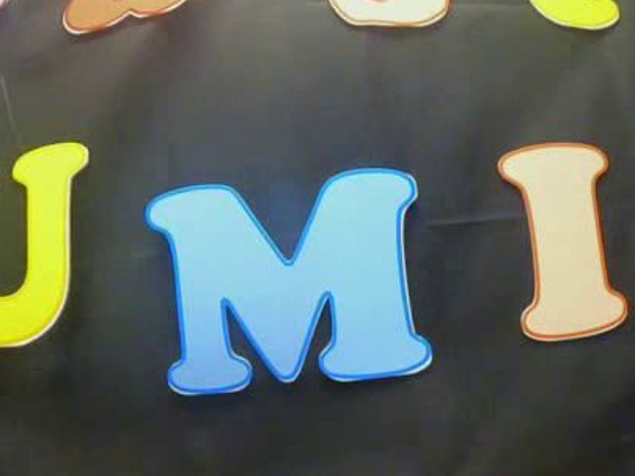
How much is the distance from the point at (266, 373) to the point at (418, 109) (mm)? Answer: 456 mm
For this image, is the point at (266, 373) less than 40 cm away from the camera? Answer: No
